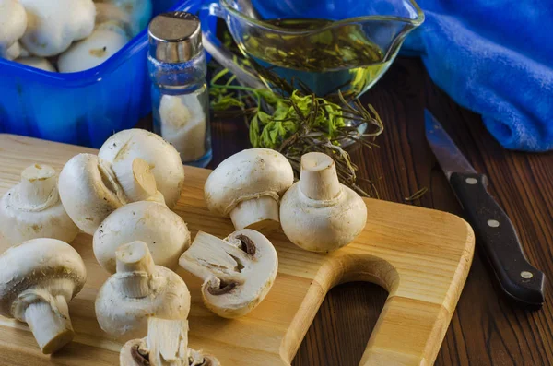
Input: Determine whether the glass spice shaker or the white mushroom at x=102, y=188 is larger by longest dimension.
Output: glass spice shaker
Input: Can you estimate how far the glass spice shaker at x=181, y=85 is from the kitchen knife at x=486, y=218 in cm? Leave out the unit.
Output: 21.0
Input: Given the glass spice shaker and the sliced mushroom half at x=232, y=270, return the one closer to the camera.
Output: sliced mushroom half
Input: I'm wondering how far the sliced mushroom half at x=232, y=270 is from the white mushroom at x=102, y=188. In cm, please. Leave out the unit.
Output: 8.6
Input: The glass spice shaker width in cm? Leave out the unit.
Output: 3.5
